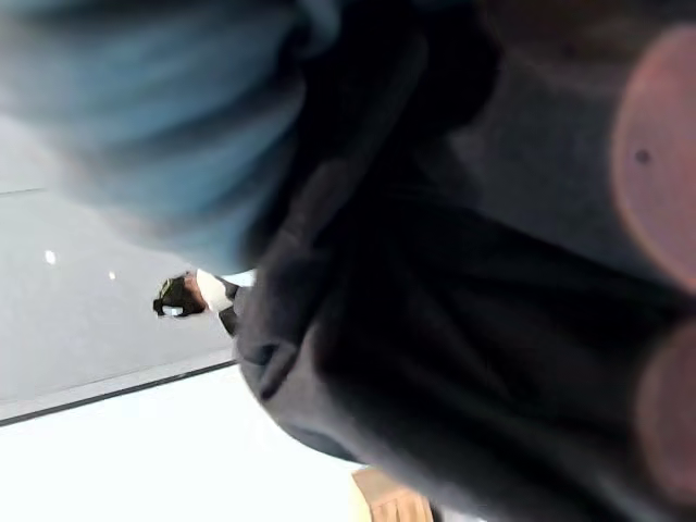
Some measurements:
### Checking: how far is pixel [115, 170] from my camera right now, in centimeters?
Its depth is about 6.0cm.

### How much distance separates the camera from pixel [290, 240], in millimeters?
Somewhere near 74mm.

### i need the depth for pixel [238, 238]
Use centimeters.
8.1cm or so.

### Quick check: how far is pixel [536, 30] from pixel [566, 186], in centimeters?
About 3.4cm.

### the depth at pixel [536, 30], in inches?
About 2.8in.

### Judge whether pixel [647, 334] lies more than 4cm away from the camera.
Yes

